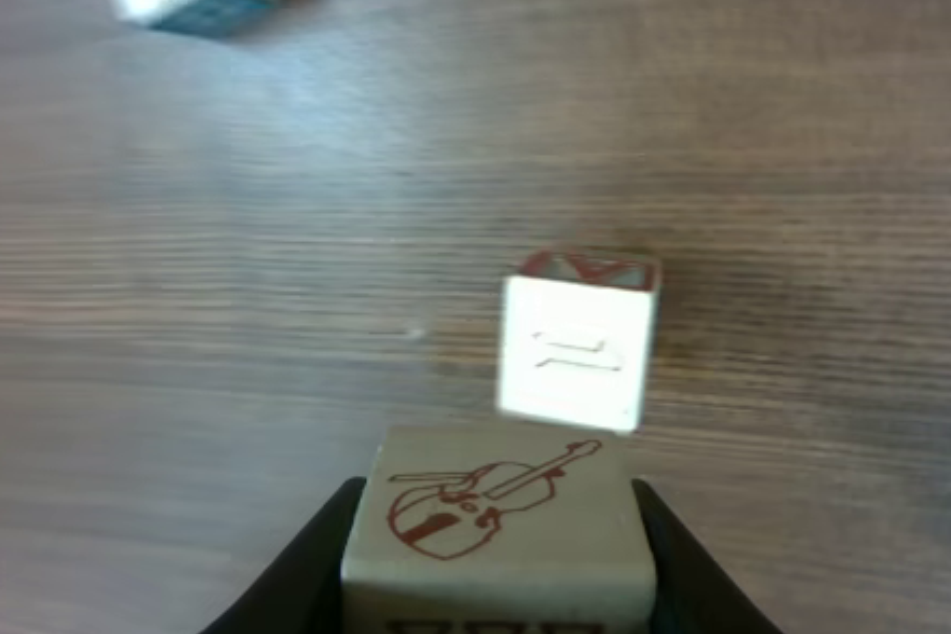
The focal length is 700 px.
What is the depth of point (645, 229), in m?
0.194
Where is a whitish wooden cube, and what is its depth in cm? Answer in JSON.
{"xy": [499, 550], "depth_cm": 7.4}
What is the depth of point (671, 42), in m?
0.184
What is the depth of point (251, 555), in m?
0.255
